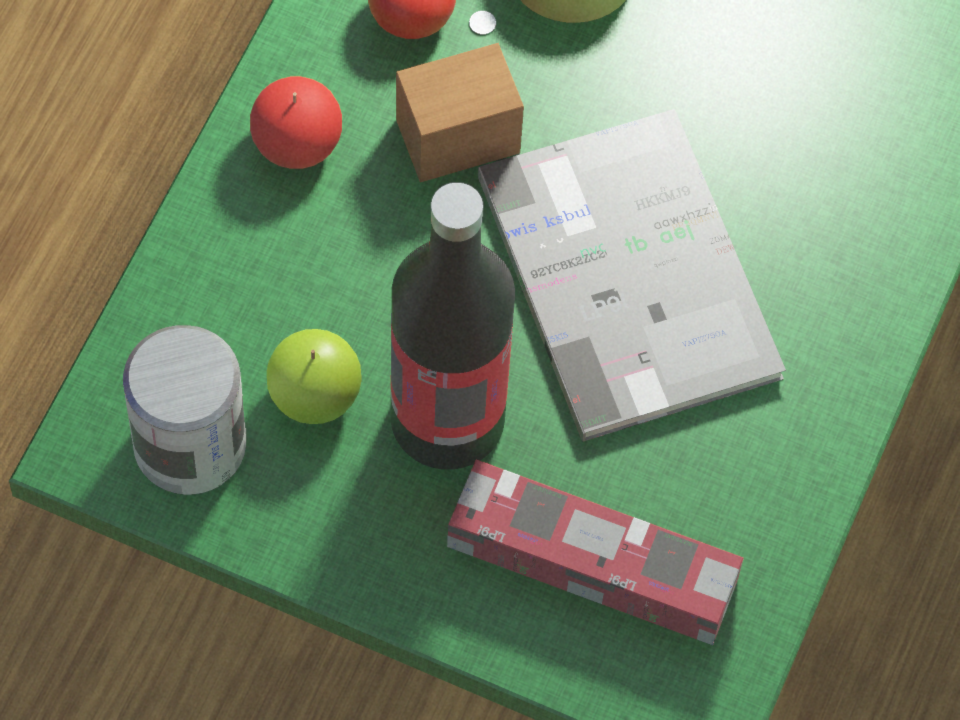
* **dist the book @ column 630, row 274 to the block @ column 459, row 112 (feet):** 0.5
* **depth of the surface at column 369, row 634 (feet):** 7.2
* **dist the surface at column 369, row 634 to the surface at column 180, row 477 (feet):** 0.5
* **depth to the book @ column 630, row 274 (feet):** 7.5
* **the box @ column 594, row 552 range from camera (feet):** 7.1
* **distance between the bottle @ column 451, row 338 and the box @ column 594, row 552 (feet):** 0.6
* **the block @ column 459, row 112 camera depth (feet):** 7.5
